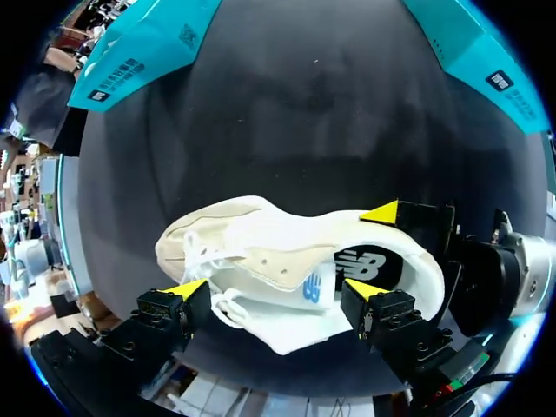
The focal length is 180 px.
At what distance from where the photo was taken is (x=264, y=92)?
19.5 centimetres

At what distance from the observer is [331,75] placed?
174mm

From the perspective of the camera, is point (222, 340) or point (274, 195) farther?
point (222, 340)

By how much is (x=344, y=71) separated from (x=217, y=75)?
177 millimetres

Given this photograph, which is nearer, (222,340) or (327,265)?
(327,265)

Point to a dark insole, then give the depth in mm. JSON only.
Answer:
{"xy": [370, 264], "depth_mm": 156}

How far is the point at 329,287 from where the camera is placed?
130 mm

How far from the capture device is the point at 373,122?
17.2cm

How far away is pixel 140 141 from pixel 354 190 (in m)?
0.355

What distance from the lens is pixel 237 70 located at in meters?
0.197

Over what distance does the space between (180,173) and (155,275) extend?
0.199 metres

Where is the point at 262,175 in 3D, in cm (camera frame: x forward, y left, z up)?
(20.8, 1.6, 4.3)

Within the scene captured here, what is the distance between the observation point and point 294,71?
0.183 m

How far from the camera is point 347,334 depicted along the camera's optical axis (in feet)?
0.674

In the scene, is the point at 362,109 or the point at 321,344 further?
the point at 321,344

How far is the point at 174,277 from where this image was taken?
0.174m

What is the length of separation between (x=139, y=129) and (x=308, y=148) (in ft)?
1.019

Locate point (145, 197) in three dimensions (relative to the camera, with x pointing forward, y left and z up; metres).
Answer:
(0.256, 0.224, 0.026)
